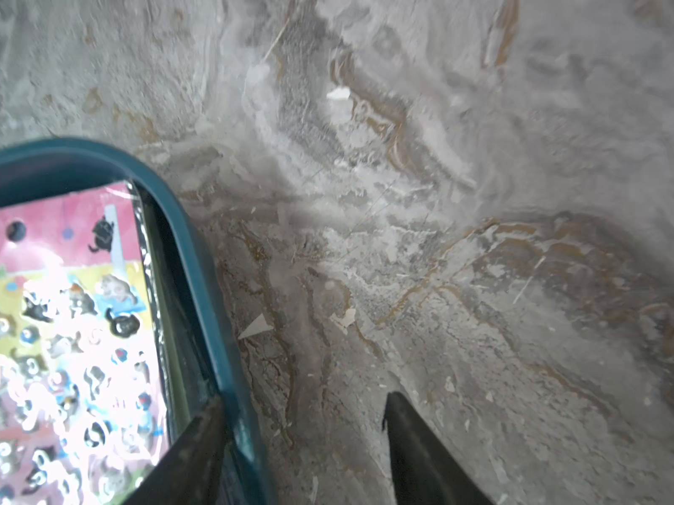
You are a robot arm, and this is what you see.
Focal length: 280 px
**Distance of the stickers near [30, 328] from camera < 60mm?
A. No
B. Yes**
A.

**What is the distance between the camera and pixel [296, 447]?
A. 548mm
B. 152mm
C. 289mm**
B.

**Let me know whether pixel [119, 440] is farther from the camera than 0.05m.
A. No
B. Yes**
B.

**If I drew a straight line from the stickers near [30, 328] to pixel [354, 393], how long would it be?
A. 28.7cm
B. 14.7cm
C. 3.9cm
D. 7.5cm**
B.

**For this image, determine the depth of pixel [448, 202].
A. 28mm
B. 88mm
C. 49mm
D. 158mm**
D.

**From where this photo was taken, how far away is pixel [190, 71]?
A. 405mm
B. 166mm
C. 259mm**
B.

